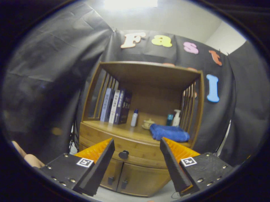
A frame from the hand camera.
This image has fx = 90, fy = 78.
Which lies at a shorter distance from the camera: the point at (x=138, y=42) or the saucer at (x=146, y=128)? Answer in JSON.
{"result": "saucer at (x=146, y=128)"}
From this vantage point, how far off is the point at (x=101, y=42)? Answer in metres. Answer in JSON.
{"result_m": 0.778}
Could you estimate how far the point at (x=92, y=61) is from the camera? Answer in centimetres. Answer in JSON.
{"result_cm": 74.6}
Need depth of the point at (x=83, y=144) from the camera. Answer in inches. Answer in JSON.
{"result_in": 14.2}
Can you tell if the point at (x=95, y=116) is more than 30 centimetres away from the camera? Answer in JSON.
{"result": true}
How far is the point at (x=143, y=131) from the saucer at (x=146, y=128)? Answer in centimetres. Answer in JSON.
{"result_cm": 7.0}
